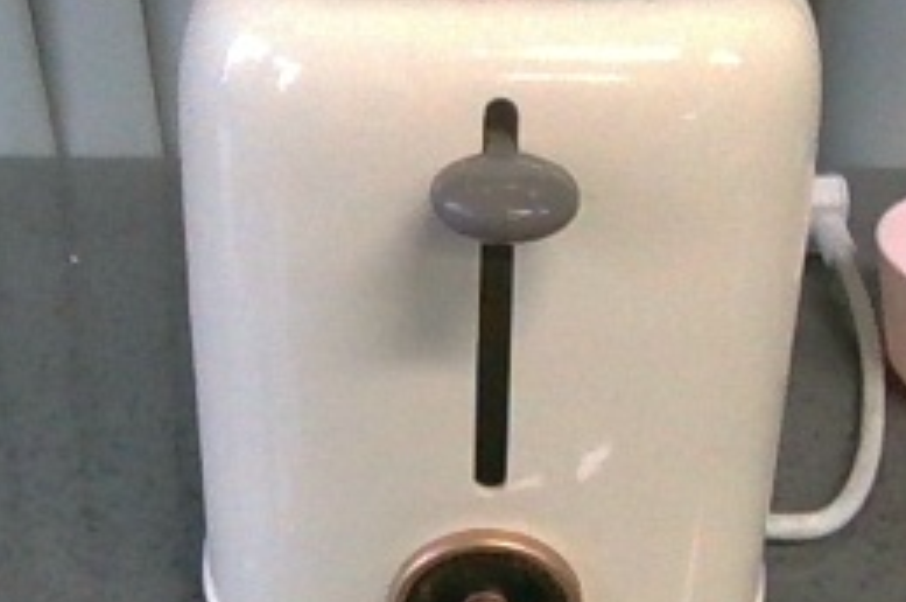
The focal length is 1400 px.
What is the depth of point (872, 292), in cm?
51.4
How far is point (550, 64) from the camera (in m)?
0.244
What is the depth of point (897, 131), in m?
0.628
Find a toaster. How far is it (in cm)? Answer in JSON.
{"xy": [494, 180], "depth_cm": 23.2}
